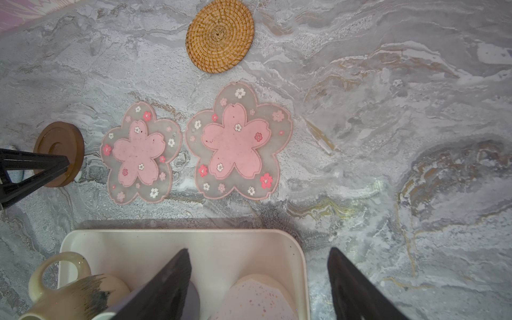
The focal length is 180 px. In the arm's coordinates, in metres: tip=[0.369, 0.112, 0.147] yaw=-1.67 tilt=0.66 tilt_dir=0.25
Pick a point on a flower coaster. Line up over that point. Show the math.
Flower coaster: pixel (237, 135)
Where the gripper would land: (282, 216)
Offset right in the picture ≈ -0.058 m
Offset up in the picture ≈ 0.099 m
Picture right, in the arm's axes = (cos(yaw), sin(yaw)) = (cos(-1.67), sin(-1.67)) = (-0.099, -0.995)
Picture up, in the arm's axes = (-sin(yaw), cos(yaw)) = (0.995, -0.099)
Move = offset right * picture right + offset up * picture up = -0.058 * (-0.099, -0.995) + 0.099 * (0.995, -0.099) = (0.104, 0.048) m
Target = tip + move = (0.369, 0.112) + (0.104, 0.048) = (0.473, 0.160) m
Distance to move = sqrt(0.104^2 + 0.048^2) = 0.115 m
Already lined up (within 0.02 m)? 0.115 >= 0.02, so no
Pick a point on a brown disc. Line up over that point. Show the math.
Brown disc: pixel (59, 140)
Where the gripper would land: (282, 216)
Offset right in the picture ≈ -0.387 m
Offset up in the picture ≈ 0.108 m
Picture right, in the arm's axes = (cos(yaw), sin(yaw)) = (cos(-1.67), sin(-1.67)) = (-0.099, -0.995)
Picture up, in the arm's axes = (-sin(yaw), cos(yaw)) = (0.995, -0.099)
Move = offset right * picture right + offset up * picture up = -0.387 * (-0.099, -0.995) + 0.108 * (0.995, -0.099) = (0.146, 0.374) m
Target = tip + move = (0.369, 0.112) + (0.146, 0.374) = (0.515, 0.486) m
Distance to move = sqrt(0.146^2 + 0.374^2) = 0.401 m
Already lined up (within 0.02 m)? 0.401 >= 0.02, so no
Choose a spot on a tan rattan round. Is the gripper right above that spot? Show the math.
Tan rattan round: pixel (221, 28)
Where the gripper would land: (282, 216)
Offset right in the picture ≈ -0.082 m
Offset up in the picture ≈ 0.249 m
Picture right, in the arm's axes = (cos(yaw), sin(yaw)) = (cos(-1.67), sin(-1.67)) = (-0.099, -0.995)
Picture up, in the arm's axes = (-sin(yaw), cos(yaw)) = (0.995, -0.099)
Move = offset right * picture right + offset up * picture up = -0.082 * (-0.099, -0.995) + 0.249 * (0.995, -0.099) = (0.256, 0.057) m
Target = tip + move = (0.369, 0.112) + (0.256, 0.057) = (0.625, 0.169) m
Distance to move = sqrt(0.256^2 + 0.057^2) = 0.262 m
Lined up (within 0.02 m)? 0.262 >= 0.02, so no
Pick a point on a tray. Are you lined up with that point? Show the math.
Tray: pixel (130, 255)
Where the gripper would land: (282, 216)
Offset right in the picture ≈ -0.226 m
Offset up in the picture ≈ -0.061 m
Picture right, in the arm's axes = (cos(yaw), sin(yaw)) = (cos(-1.67), sin(-1.67)) = (-0.099, -0.995)
Picture up, in the arm's axes = (-sin(yaw), cos(yaw)) = (0.995, -0.099)
Move = offset right * picture right + offset up * picture up = -0.226 * (-0.099, -0.995) + (-0.061) * (0.995, -0.099) = (-0.038, 0.231) m
Target = tip + move = (0.369, 0.112) + (-0.038, 0.231) = (0.331, 0.343) m
Distance to move = sqrt((-0.038)^2 + 0.231^2) = 0.234 m
Lined up (within 0.02 m)? 0.234 >= 0.02, so no
